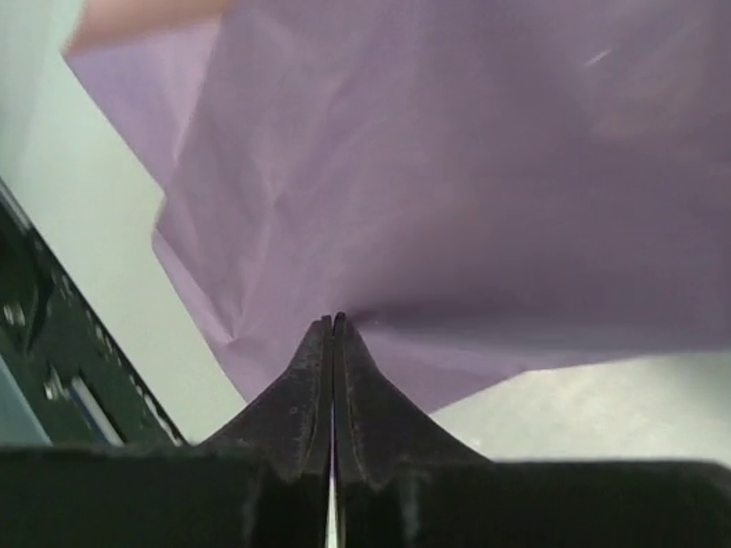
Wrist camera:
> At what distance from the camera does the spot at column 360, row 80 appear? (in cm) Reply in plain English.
The spot at column 360, row 80 is at a depth of 18.2 centimeters.
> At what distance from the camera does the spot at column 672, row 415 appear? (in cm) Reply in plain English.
The spot at column 672, row 415 is at a depth of 15.5 centimeters.
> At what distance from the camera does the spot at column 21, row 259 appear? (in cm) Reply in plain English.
The spot at column 21, row 259 is at a depth of 36.4 centimeters.
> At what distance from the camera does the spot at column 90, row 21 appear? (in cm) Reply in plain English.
The spot at column 90, row 21 is at a depth of 25.6 centimeters.
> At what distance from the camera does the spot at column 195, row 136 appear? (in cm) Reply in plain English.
The spot at column 195, row 136 is at a depth of 22.4 centimeters.
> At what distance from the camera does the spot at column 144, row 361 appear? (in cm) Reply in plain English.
The spot at column 144, row 361 is at a depth of 30.8 centimeters.
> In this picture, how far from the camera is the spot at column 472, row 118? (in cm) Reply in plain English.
Measured from the camera, the spot at column 472, row 118 is 16.7 centimeters away.
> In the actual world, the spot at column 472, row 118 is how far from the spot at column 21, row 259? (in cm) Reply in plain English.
From the spot at column 472, row 118 to the spot at column 21, row 259 it is 31.7 centimeters.
